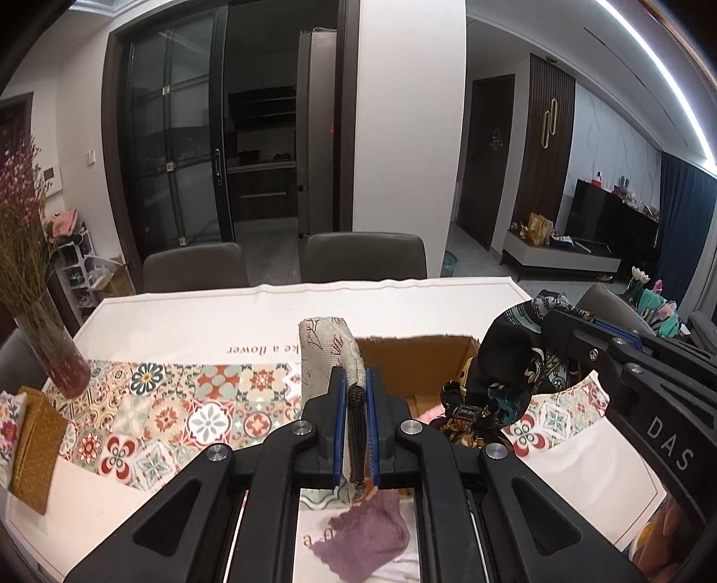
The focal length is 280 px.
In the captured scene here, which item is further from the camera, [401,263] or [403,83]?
[403,83]

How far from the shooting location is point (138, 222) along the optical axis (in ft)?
4.582

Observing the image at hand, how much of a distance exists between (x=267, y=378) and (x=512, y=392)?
0.456 meters

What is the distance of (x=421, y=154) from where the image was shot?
1.309 meters

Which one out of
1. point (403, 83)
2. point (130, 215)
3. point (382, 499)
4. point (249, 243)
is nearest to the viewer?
point (382, 499)

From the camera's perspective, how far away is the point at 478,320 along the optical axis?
0.662m

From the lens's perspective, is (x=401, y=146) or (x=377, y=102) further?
(x=401, y=146)

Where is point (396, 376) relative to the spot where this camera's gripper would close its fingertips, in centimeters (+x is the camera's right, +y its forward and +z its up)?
(6.5, 29.0, -7.8)

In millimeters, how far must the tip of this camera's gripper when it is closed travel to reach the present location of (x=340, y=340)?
19

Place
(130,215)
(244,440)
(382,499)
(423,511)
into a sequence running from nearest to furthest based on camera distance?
(423,511) → (382,499) → (244,440) → (130,215)

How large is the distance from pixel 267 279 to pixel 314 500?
6.689 ft

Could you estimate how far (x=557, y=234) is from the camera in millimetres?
2295

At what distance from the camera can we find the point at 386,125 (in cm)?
120.2

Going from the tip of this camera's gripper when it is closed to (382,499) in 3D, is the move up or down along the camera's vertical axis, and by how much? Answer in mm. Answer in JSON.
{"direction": "down", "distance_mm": 223}

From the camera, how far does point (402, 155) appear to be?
51.38 inches

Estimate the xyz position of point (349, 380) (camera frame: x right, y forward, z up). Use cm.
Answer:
(-0.2, 12.1, -3.4)

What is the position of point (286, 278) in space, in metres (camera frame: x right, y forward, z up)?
(-0.559, 2.194, 0.220)

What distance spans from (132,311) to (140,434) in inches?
18.24

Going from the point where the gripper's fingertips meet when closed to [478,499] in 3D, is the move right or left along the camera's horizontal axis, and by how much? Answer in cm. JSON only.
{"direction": "right", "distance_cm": 3.5}

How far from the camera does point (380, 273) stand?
32.53 inches

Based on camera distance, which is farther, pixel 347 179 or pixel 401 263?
pixel 347 179

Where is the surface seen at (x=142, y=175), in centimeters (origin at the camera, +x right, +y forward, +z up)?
(-135.1, 121.7, 82.4)

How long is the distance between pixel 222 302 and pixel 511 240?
262.5cm

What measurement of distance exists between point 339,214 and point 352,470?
1499 millimetres

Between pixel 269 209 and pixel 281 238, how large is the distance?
666 millimetres

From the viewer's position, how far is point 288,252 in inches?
102.08

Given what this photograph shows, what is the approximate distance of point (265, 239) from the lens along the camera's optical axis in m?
2.861
